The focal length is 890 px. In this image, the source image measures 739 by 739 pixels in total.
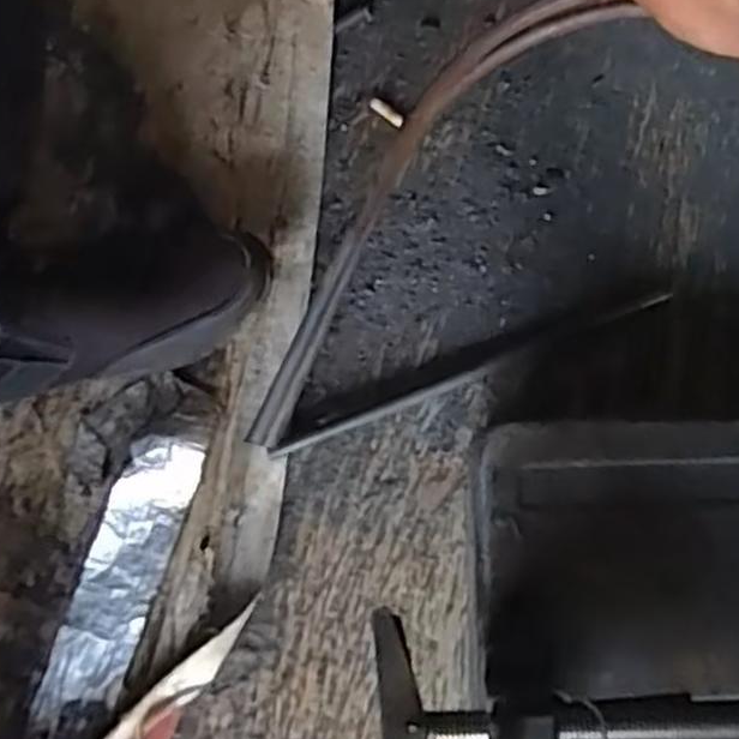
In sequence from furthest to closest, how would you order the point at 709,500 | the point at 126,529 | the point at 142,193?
1. the point at 142,193
2. the point at 126,529
3. the point at 709,500

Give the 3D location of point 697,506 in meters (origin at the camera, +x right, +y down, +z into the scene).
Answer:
(0.195, 0.080, 0.517)

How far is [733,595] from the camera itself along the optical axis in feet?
1.646

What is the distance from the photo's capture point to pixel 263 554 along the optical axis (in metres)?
0.605

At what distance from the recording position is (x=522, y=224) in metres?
0.632

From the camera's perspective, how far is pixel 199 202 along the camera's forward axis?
2.149 feet

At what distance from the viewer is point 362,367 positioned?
0.623 meters

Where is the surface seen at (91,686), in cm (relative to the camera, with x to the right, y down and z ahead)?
(-16.5, 18.9, 59.3)

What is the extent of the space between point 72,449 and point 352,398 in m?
0.187

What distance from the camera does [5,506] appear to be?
62.7 centimetres

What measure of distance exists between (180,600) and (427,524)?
15.9cm

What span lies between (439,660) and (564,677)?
0.101m

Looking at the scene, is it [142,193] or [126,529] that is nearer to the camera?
[126,529]

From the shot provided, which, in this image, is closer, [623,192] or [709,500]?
[709,500]

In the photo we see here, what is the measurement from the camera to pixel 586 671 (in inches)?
19.67

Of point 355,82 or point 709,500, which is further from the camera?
point 355,82

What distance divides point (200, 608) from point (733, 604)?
32.0 centimetres

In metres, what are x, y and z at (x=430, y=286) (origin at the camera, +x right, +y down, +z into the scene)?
(0.045, -0.061, 0.631)

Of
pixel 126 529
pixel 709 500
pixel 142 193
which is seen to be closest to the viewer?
pixel 709 500

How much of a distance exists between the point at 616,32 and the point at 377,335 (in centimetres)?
30.1

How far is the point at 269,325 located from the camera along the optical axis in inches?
24.92

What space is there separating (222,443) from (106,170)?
0.753 ft

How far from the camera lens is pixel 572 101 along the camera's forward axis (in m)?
0.650
